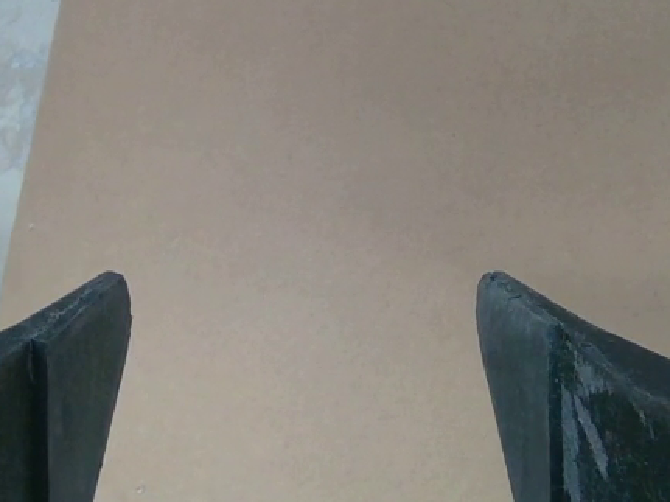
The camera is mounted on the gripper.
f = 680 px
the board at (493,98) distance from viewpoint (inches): 11.8
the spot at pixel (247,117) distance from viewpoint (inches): 13.5
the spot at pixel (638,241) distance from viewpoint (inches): 10.8
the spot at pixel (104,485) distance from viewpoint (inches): 14.2
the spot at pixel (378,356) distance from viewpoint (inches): 12.2
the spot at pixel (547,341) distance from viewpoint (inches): 4.3
